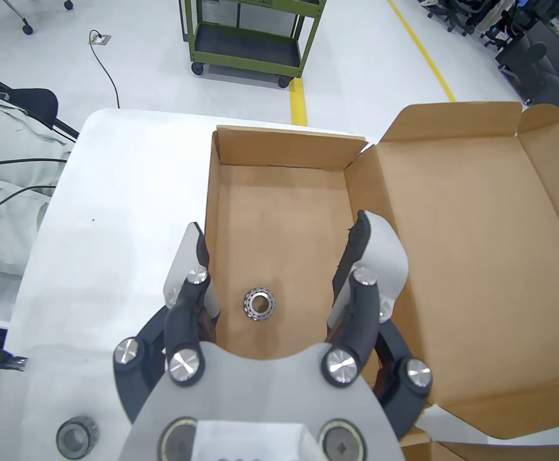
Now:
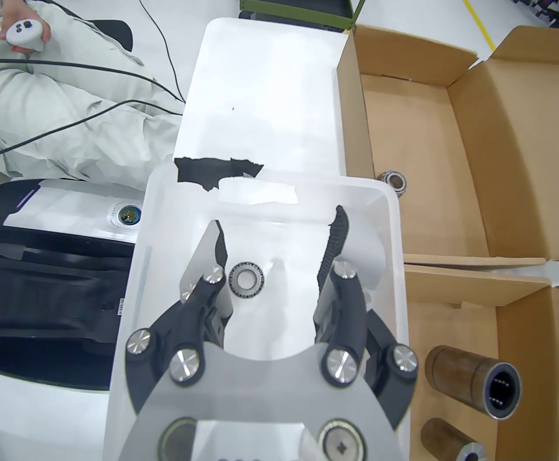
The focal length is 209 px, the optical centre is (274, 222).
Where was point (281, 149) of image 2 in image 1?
[137, 267]
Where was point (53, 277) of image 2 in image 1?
out of view
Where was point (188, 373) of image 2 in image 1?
on the gripper
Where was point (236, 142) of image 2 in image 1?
[87, 261]
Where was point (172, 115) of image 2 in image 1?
hidden
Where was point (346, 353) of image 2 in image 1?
on the gripper
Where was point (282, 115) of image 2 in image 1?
[146, 223]
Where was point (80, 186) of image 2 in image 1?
out of view
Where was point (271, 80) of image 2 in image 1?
[142, 181]
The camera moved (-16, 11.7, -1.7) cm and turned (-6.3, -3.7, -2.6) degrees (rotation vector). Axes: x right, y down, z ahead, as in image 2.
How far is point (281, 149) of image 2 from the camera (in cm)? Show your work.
Match in image 1: (137, 267)
Lens distortion: small
Without the rotation = (137, 267) rotated by (6.3, 3.7, 2.6) degrees = (156, 237)
Shift in x = 156 - 281 = -125 px
Pixels from centre = 156 - 274 = -118 px
Depth = (focal length × move right - pixels from centre × move ahead) / shift = (209 × (-16) - (-118) × (-1.7)) / (-125) = (-3344 - 200.6) / (-125) = -3544.6 / (-125) = 28.4 cm
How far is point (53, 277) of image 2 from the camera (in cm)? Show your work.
Match in image 1: out of view, so can't triangulate
Estimated depth ≈ 44.6 cm
